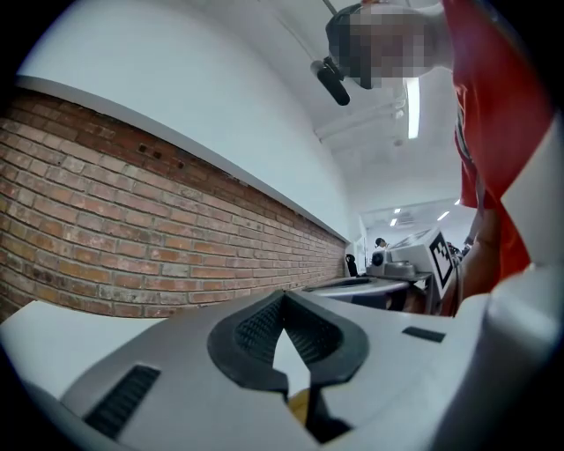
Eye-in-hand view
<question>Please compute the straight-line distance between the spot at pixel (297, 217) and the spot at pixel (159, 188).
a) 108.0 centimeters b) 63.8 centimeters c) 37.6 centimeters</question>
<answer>a</answer>
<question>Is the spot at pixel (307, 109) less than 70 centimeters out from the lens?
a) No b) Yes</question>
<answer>a</answer>
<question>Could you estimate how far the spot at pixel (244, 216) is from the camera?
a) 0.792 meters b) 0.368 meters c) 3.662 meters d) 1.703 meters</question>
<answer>a</answer>
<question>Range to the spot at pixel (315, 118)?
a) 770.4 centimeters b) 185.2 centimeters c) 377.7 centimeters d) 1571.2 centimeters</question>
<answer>b</answer>
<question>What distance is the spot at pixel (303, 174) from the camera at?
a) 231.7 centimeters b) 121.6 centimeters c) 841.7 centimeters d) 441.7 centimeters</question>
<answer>b</answer>
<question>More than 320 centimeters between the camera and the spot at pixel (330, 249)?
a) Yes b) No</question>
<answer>b</answer>
